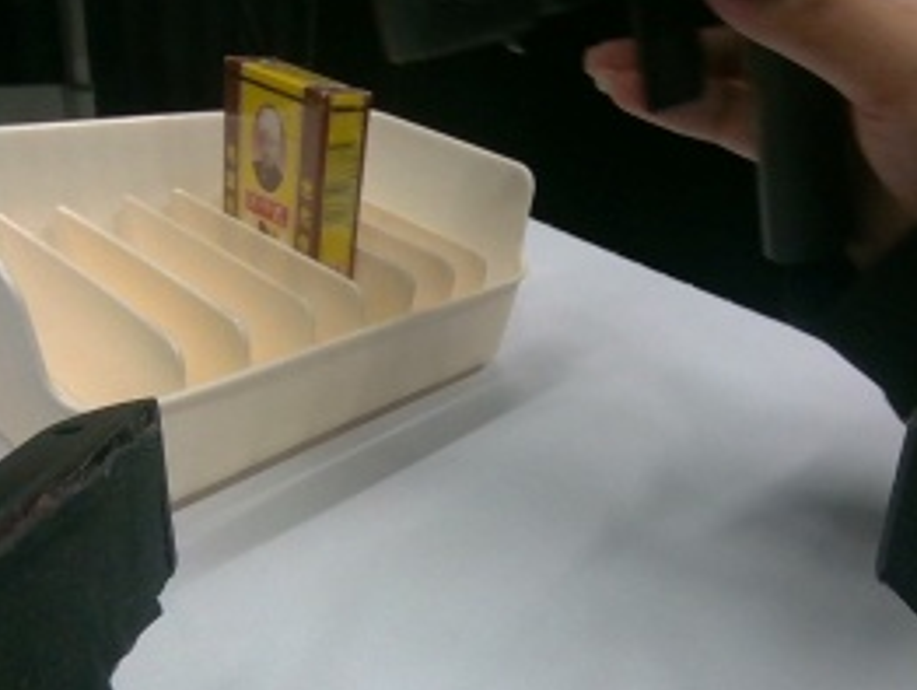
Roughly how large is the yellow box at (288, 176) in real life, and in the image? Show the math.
Real size ~ 6.4 cm
Opposite edges: (282, 240), (299, 69)
Apparent size = sqrt((299 - 282)**2 + (240 - 69)**2) = 172 px
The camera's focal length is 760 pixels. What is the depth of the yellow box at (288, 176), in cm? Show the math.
Distance = focal length * real size / apparent size = 760 * 6.4 / 172 = 28.3 cm
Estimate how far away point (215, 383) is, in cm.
23.7
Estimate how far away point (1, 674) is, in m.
0.061
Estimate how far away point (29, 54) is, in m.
1.725
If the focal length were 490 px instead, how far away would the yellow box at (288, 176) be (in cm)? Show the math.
Distance = focal length * real size / apparent size = 490 * 6.4 / 172 = 18.2 cm
